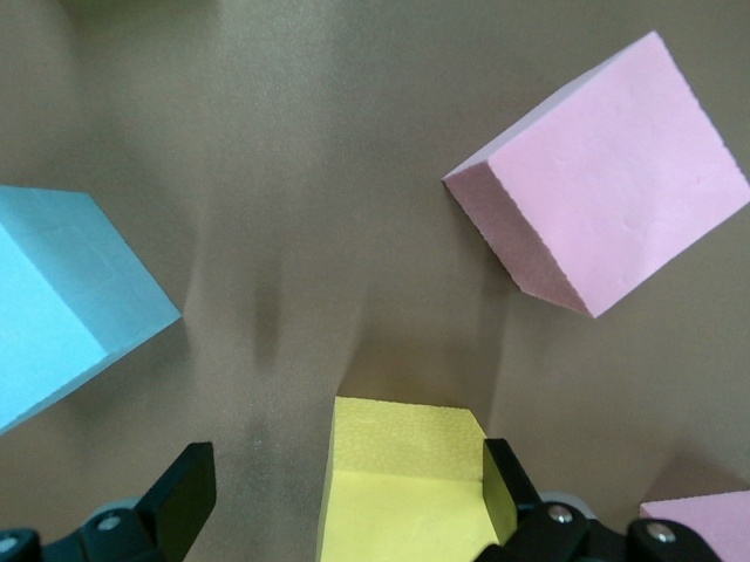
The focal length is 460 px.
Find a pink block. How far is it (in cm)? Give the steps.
Position in the image: (604, 187)
Endpoints: (550, 108), (663, 265)
Span in the image = √((663 - 550)² + (265 - 108)²) = 193 px
True span ≈ 5.9 cm
Depth = focal length × true span / span in the image = 460 × 5.9 / 193 = 14.1 cm
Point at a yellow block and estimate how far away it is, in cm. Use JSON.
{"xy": [404, 480], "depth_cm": 13.7}
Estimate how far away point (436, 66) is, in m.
0.180
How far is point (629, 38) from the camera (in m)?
0.183
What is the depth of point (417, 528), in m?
0.138
